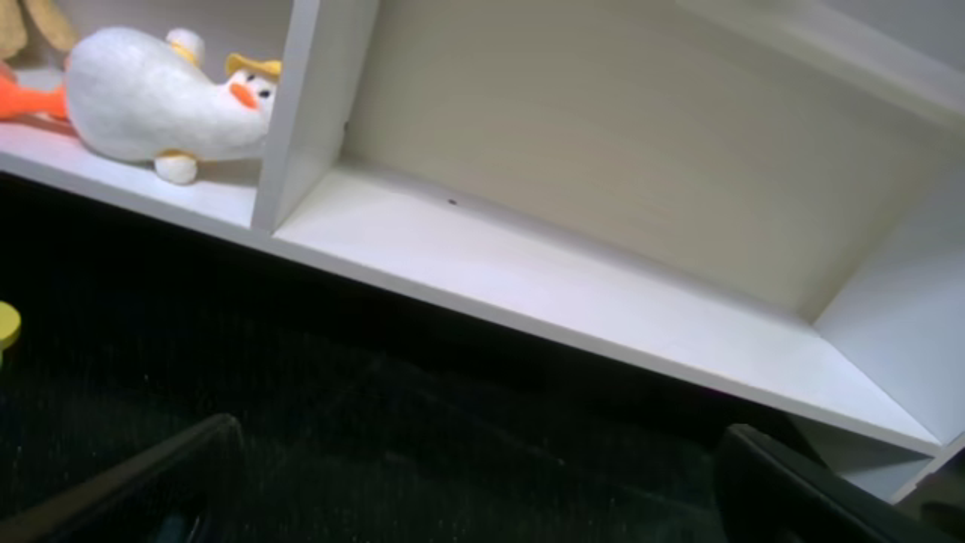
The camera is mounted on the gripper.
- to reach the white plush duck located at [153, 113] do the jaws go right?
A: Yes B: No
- B
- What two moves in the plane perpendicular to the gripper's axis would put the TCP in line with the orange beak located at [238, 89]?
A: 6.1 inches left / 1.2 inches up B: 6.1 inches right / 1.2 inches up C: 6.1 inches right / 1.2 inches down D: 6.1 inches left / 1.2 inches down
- A
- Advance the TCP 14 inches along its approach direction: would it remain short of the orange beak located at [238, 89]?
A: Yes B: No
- B
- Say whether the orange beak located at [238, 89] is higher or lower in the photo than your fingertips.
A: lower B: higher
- B
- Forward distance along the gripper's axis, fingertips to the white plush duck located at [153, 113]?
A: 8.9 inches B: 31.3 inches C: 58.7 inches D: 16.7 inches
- A
